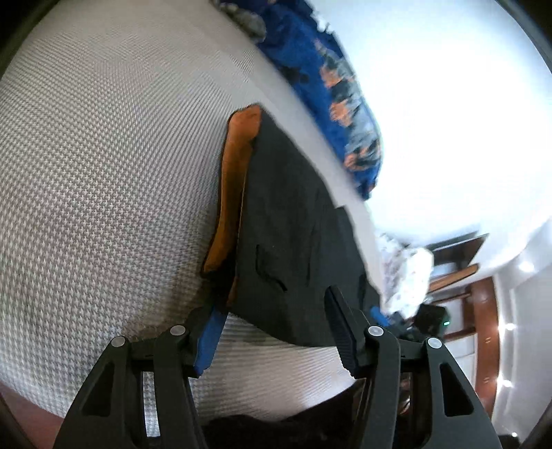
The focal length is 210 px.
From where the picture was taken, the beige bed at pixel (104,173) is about 8.4 cm away.
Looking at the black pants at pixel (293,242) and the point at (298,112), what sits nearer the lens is the black pants at pixel (293,242).
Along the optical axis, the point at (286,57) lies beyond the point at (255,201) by 18.2 cm.
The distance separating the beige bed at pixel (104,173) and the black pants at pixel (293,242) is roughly 16.1 cm.
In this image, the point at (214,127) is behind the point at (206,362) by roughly 9.8 cm.
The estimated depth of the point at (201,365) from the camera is 6.5 cm.
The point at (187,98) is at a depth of 14.5 cm.
